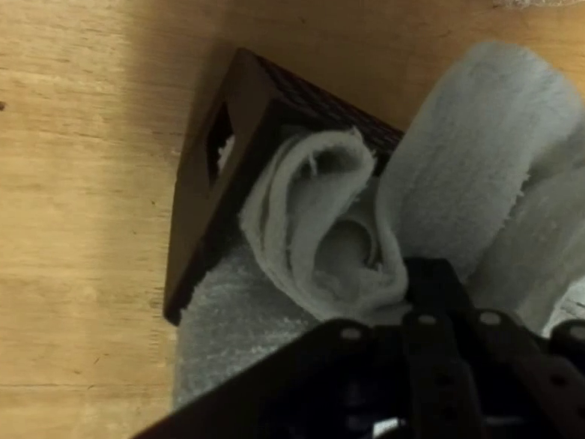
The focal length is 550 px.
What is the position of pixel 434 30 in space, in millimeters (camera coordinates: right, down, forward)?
(74, -99, 284)

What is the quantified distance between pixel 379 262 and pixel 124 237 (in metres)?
0.18

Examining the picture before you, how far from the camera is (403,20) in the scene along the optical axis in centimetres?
28.0

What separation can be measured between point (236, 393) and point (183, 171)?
19.4cm

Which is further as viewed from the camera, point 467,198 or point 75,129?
point 75,129

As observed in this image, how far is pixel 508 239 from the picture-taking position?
6.52 inches

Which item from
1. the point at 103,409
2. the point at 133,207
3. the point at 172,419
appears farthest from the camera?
the point at 103,409

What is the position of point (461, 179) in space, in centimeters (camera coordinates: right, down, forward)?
(5.0, -1.2, 16.0)

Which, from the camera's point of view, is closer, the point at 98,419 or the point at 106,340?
the point at 106,340

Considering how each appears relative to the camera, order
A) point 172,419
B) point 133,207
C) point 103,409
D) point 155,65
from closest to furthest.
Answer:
point 172,419
point 155,65
point 133,207
point 103,409

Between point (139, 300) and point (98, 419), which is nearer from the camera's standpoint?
point (139, 300)

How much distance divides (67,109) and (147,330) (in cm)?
13.3

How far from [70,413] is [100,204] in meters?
0.14

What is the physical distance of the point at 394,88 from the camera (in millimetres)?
293

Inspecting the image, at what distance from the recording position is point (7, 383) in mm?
329

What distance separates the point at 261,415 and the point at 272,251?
70 millimetres

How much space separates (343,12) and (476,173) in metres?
0.15

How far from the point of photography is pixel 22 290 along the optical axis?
1.008 feet

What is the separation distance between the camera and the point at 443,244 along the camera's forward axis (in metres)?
0.17

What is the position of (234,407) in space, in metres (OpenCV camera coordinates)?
(-0.010, 0.033, 0.097)

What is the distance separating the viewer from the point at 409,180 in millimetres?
161

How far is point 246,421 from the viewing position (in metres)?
0.09

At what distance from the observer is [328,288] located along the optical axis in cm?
15.8
